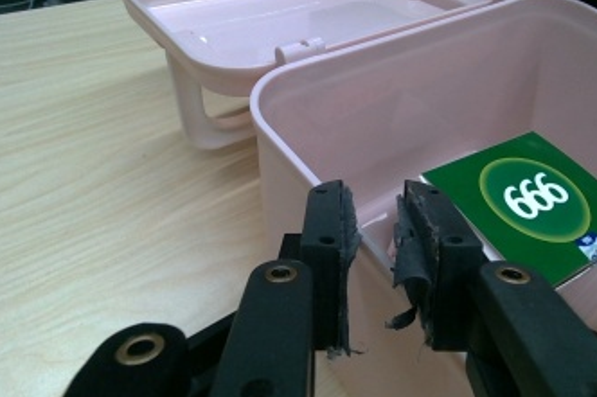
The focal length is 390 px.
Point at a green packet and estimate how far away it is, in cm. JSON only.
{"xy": [547, 214], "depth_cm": 18.2}
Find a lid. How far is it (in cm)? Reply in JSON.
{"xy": [236, 27], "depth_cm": 25.5}
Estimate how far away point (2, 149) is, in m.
0.268
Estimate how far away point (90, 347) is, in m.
0.196
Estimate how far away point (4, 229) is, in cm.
23.1
